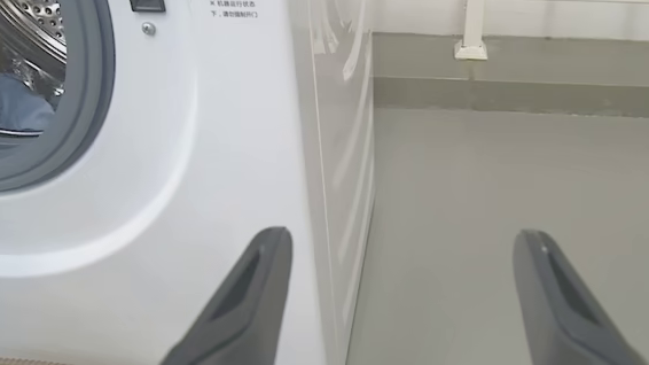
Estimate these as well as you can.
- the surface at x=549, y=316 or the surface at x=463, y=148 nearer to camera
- The nearer one is the surface at x=549, y=316.
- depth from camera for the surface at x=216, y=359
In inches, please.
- The depth is 3.1 inches.
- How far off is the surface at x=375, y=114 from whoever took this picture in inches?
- Approximately 47.3 inches.
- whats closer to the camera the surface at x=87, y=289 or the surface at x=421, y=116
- The surface at x=87, y=289.
